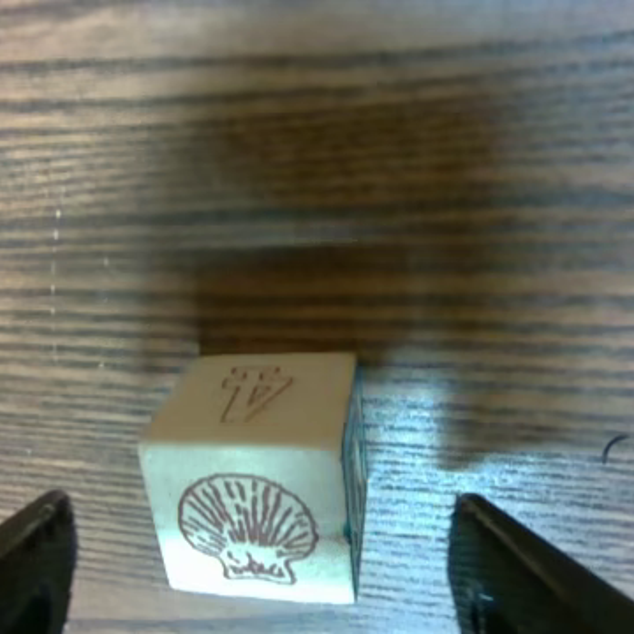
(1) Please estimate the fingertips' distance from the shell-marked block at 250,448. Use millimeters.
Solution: Something like 25 mm.
